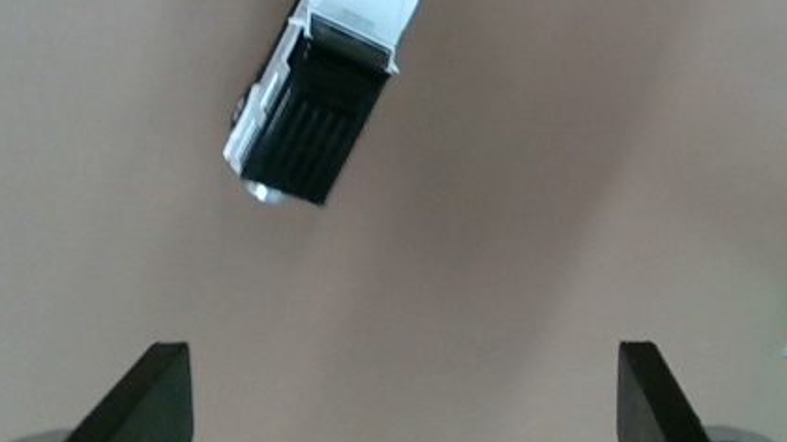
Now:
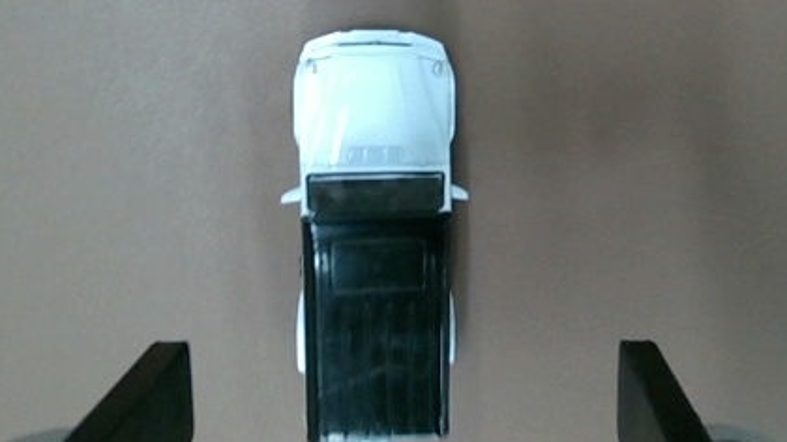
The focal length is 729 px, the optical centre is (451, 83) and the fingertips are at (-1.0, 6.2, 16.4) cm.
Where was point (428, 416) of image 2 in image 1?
[319, 191]
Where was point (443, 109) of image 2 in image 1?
[406, 13]
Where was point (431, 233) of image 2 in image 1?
[375, 81]
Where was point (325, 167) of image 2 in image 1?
[323, 13]
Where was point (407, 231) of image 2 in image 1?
[361, 73]
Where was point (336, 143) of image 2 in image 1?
[336, 2]
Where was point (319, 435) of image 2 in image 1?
[248, 173]
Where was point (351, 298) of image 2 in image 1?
[311, 97]
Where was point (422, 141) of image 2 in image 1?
[386, 26]
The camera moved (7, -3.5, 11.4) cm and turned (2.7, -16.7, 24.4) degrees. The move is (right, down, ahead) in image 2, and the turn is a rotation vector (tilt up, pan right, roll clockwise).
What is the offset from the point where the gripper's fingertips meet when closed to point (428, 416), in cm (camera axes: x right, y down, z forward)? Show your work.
In image 1: (319, 191)
Lens distortion: small
Corrected for the turn = (319, 191) rotated by (-2.7, 16.7, -24.4) degrees = (591, 226)
Parallax in y = 226 - 416 = -190 px
Pixels from centre = 226 - 83 = 143 px
Depth = (focal length * move down - pixels from centre * move ahead) / parallax = (729 * (-3.5) - 143 * 11.4) / (-190) = (-2551.5 - 1630.2) / (-190) = -4181.7 / (-190) = 22.0 cm
Right of the camera: about -0.7 cm
Down from the camera: about 10.2 cm
From the fingertips = (right, down, depth) - fingertips = (-0.7, 10.2, 22.0) - (-1.0, 6.2, 16.4) = (0.3, 4.0, 5.6) cm
Between the fingers? no
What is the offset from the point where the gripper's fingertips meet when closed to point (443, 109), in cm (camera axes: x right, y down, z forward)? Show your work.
In image 1: (406, 13)
Lens distortion: small
Corrected for the turn = (406, 13) rotated by (-2.7, 16.7, -24.4) degrees = (596, 26)
Parallax in x = 596 - 443 = 153 px
Pixels from centre = 596 - 451 = 145 px
Depth = (focal length * move right - pixels from centre * move ahead) / parallax = (729 * 7 - 145 * 11.4) / 153 = (5103 - 1653) / 153 = 3450 / 153 = 22.5 cm
Right of the camera = (x - centre x) * depth / focal length = (443 - 451) * 22.5 / 729 = -0.2 cm
Down from the camera = (y - centre y) * depth / focal length = (109 - 83) * 22.5 / 729 = 0.8 cm
From the fingertips = (right, down, depth) - fingertips = (-0.2, 0.8, 22.5) - (-1.0, 6.2, 16.4) = (0.8, -5.4, 6.1) cm
Between the fingers? no
